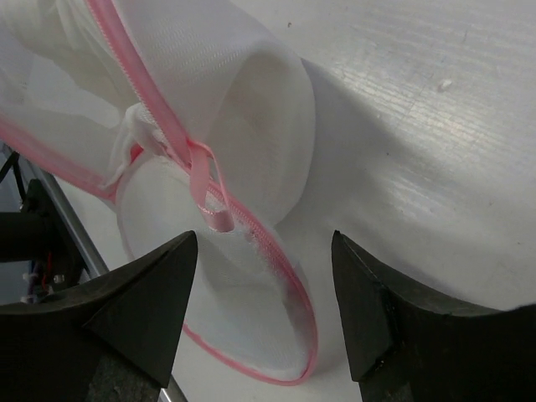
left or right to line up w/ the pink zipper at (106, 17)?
Left
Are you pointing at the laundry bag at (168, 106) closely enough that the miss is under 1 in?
No
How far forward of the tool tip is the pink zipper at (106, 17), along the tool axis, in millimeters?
Around 27 mm
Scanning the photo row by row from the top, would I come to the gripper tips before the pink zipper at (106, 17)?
No
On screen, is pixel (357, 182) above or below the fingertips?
Above
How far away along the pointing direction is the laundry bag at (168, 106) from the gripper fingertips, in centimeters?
Around 1.5 cm
